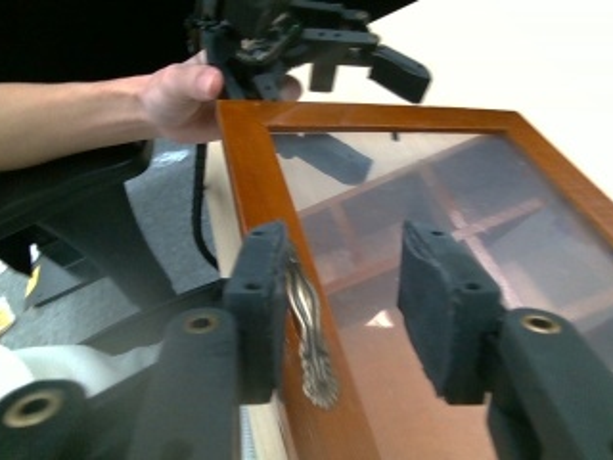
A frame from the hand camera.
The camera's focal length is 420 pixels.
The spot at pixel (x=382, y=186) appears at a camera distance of 8.6 in.
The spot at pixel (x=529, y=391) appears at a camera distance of 2.6 in.
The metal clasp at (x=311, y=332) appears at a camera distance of 5.1 in.
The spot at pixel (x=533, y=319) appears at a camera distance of 3.0 in.
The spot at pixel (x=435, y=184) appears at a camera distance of 9.0 in.
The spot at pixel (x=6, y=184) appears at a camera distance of 16.1 in.
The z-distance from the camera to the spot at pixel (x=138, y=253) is 20.1 in.
